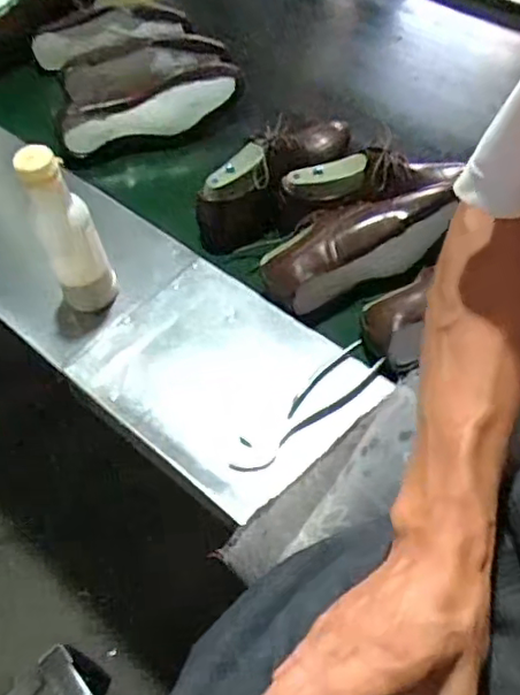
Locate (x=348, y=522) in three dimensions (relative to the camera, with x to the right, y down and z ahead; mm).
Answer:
(75, 150, 555)

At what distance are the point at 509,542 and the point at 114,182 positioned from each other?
2.561ft

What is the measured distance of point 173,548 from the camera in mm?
1334

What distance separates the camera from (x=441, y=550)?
358mm

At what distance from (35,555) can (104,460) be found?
0.779ft

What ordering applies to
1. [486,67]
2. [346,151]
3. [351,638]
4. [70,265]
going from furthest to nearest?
1. [486,67]
2. [346,151]
3. [70,265]
4. [351,638]

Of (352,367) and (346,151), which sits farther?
(346,151)

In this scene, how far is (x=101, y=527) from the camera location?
1311 mm

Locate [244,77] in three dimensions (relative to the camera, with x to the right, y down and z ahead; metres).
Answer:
(-0.023, -0.396, 0.977)

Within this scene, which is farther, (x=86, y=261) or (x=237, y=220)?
(x=237, y=220)

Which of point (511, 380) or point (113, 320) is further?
point (113, 320)

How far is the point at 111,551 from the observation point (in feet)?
4.32

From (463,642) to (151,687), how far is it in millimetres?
1085

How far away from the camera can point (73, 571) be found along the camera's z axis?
130.5 centimetres

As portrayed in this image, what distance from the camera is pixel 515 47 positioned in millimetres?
1151

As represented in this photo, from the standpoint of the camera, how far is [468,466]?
37.1 cm

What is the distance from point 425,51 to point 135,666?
126.1 cm

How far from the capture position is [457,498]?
36.7cm

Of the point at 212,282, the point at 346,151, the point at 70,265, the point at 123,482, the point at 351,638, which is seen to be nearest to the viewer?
the point at 351,638

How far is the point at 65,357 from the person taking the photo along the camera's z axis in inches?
29.26

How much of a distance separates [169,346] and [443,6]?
83.4 cm

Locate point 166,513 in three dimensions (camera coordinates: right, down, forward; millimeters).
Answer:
(-190, 337, 1322)

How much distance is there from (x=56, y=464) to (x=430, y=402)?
102.5cm
